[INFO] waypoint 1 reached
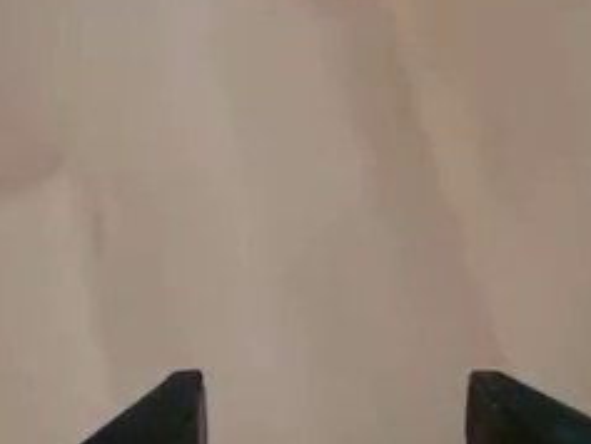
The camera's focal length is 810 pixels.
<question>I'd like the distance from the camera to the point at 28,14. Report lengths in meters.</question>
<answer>0.232 meters</answer>
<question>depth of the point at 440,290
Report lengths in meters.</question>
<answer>0.185 meters</answer>
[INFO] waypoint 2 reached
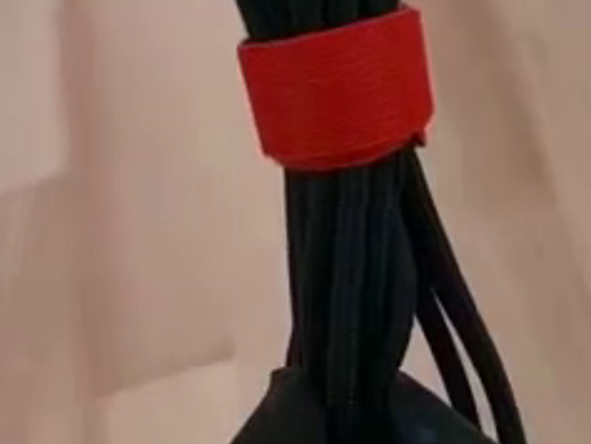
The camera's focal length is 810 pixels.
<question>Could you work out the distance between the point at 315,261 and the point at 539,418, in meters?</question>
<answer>0.118 meters</answer>
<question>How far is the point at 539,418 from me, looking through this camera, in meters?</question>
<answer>0.188 meters</answer>
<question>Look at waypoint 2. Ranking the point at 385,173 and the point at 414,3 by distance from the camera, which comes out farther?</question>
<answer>The point at 414,3</answer>
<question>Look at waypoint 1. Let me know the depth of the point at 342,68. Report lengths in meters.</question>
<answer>0.206 meters</answer>
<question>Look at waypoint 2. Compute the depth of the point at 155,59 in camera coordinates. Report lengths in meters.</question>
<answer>0.270 meters</answer>
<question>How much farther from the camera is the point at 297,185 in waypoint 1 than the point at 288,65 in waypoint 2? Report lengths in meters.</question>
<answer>0.114 meters</answer>
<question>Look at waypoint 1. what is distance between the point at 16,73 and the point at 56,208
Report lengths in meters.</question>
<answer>0.044 meters</answer>
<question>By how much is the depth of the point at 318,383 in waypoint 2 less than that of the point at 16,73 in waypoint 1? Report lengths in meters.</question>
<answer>0.134 meters</answer>
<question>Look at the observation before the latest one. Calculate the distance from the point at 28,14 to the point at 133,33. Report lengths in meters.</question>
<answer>0.034 meters</answer>
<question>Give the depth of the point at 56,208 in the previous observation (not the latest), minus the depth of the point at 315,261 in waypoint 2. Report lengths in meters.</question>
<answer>0.121 meters</answer>
